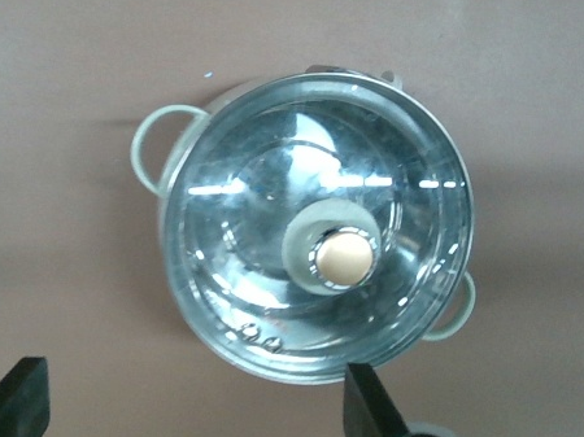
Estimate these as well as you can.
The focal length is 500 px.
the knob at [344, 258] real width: 3.8 centimeters
